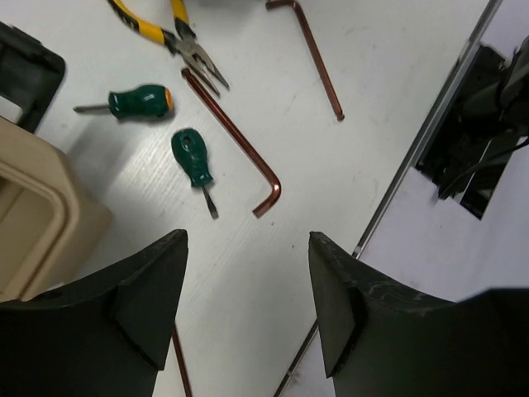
If the robot turns its camera a little to the left, does the yellow-handled pliers located at <184, 45> move toward the middle of the view? Answer: yes
In a horizontally flipped, selfie-style version of this photo, is the yellow-handled pliers located at <184, 45> on the left or right? Answer: right
Suppose the image is a map with north at the bottom. Is the green screwdriver located at <188, 145> north of the yellow-handled pliers located at <184, 45>? Answer: yes
Sweeping upward from the bottom border of the picture, would the green screwdriver located at <188, 145> be reached before the yellow-handled pliers located at <184, 45>? Answer: yes
